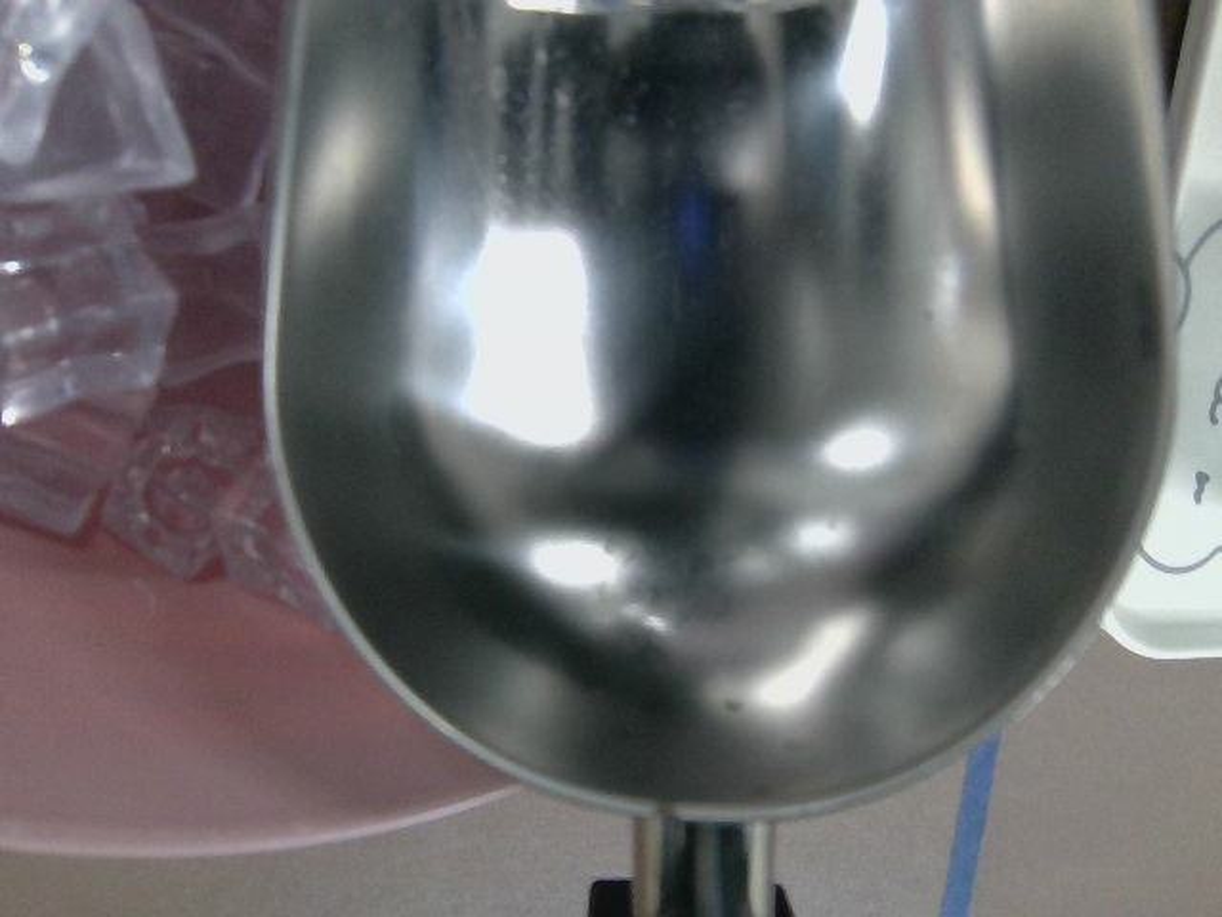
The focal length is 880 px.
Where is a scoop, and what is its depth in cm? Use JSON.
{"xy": [718, 339], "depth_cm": 11.8}
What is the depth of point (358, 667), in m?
0.13
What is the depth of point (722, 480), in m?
0.12
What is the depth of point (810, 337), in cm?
11.6
